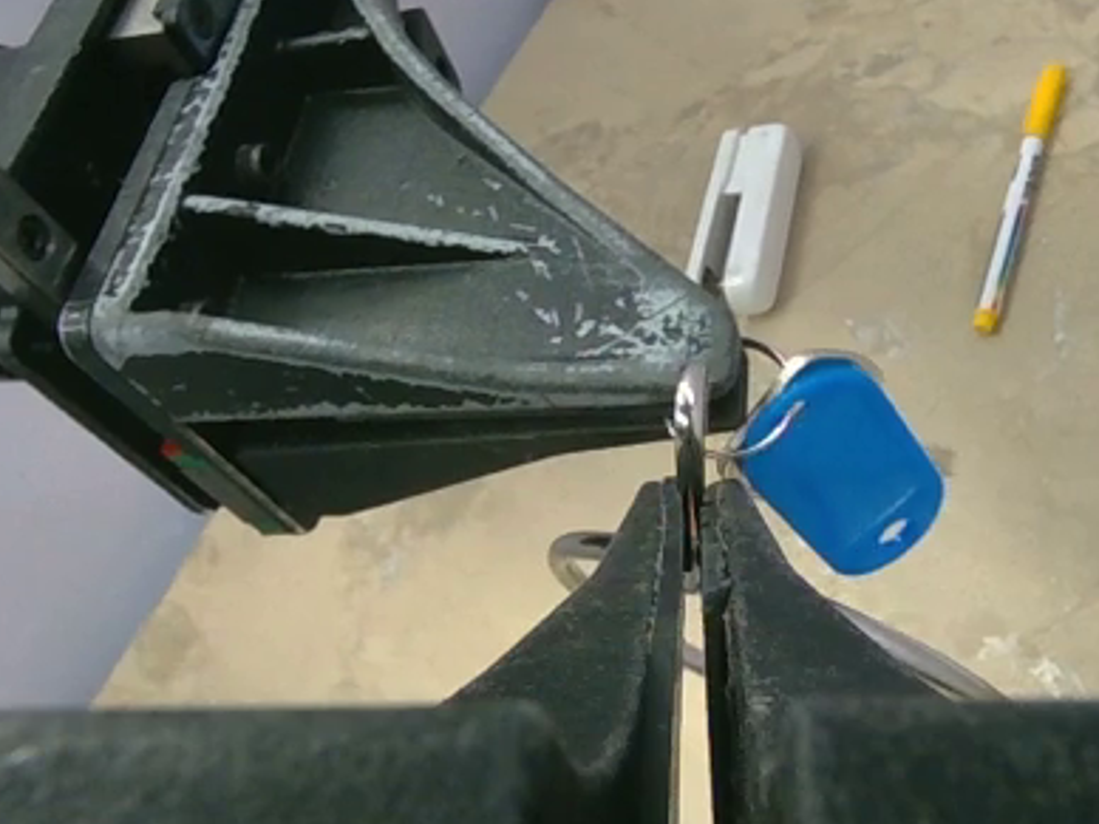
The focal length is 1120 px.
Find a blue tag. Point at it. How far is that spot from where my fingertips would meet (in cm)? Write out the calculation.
Where the fingertips would meet: pixel (690, 504), depth ≈ 15.0 cm
Blue tag: pixel (845, 471), depth ≈ 16.0 cm
Forward = object depth - fingertip depth = 16.0 - 15.0 = 1.0 cm
Right of the fingertips ≈ 2.2 cm
Down from the fingertips ≈ -0.4 cm
Total distance = sqrt(forward^2 + right^2 + down^2) = sqrt(1.0^2 + 2.2^2 + (-0.4)^2) = 2.4 cm
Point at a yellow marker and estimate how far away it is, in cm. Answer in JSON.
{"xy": [1049, 94], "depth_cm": 52.2}
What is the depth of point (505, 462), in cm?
16.2
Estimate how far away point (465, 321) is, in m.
0.152
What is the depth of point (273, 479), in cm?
17.4
